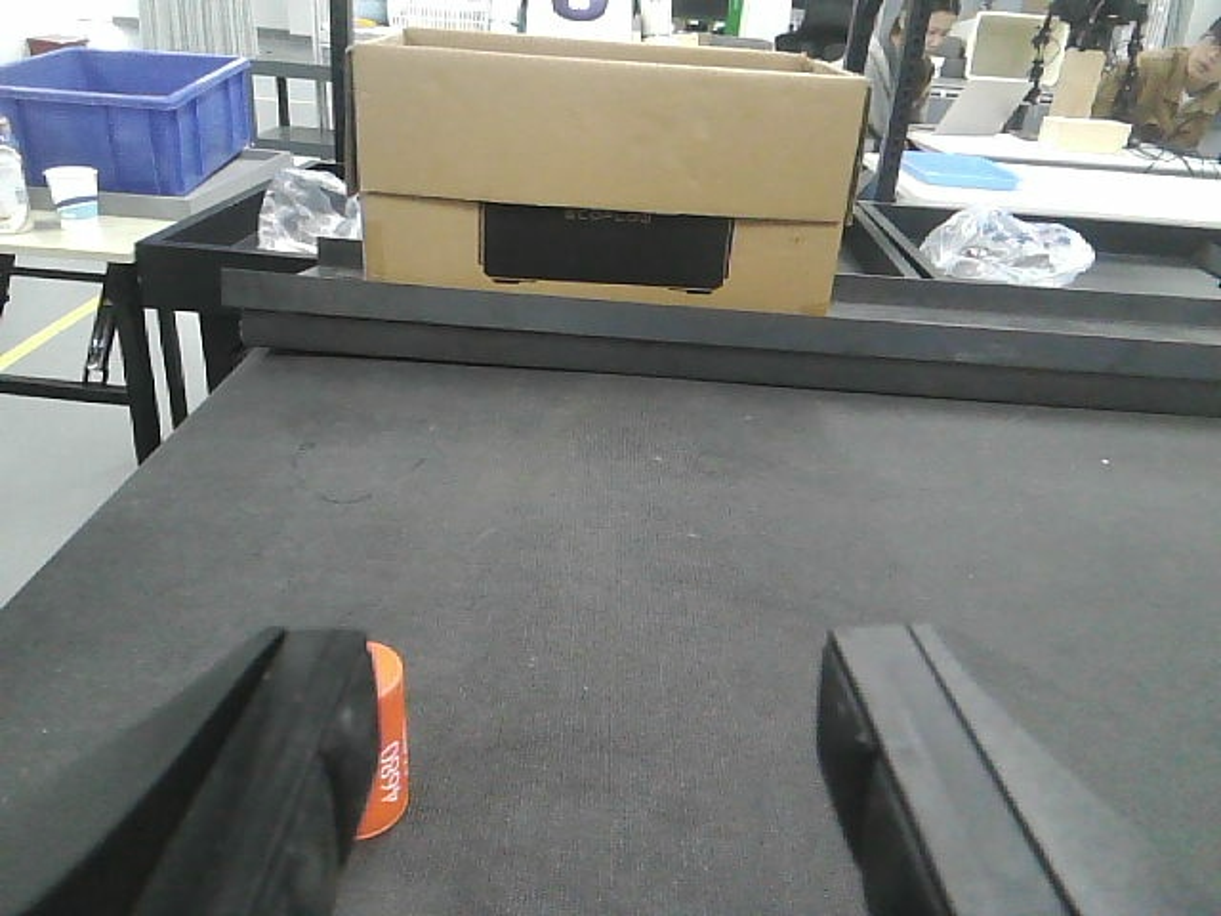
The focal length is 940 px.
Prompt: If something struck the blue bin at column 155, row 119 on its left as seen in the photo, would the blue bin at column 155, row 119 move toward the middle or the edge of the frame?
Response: the middle

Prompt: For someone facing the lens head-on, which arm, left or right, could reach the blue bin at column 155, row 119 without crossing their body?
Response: right

